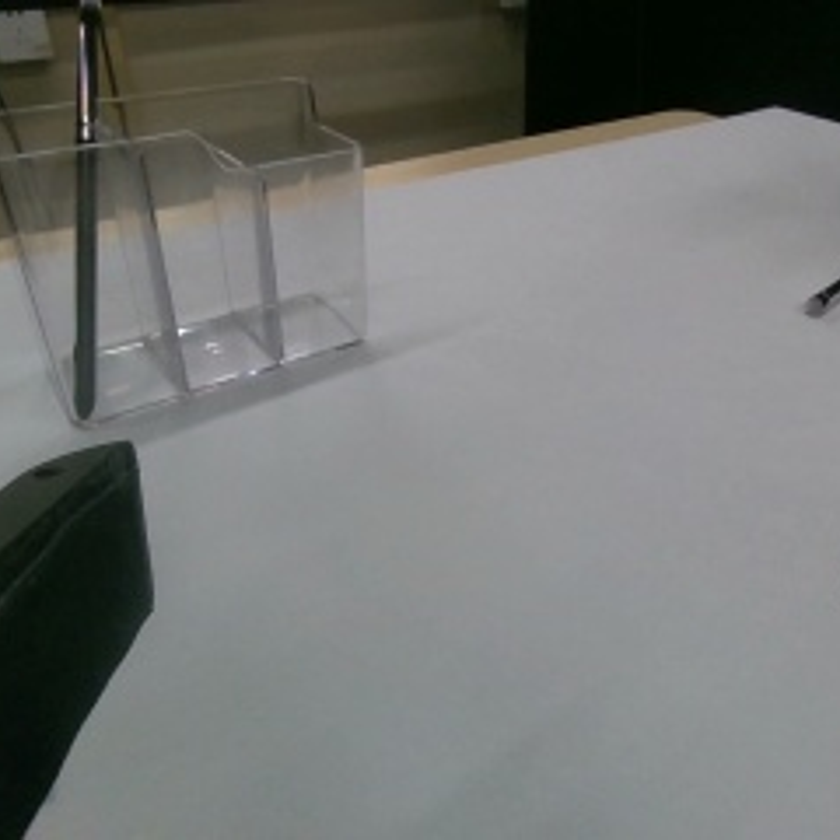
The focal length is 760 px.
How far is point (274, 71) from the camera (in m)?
1.571
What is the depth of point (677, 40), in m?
1.406
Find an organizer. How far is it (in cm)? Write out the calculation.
Pixel: (218, 176)
Endpoints: (21, 276), (357, 168)
Size in pixels = √((357 − 21)² + (276 − 168)²) = 353 px
True size ≈ 12.5 cm
Distance = focal length × true size / size in pixels = 760 × 12.5 / 353 = 26.9 cm
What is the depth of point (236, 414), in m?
0.297
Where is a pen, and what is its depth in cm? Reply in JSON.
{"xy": [824, 302], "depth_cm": 36.5}
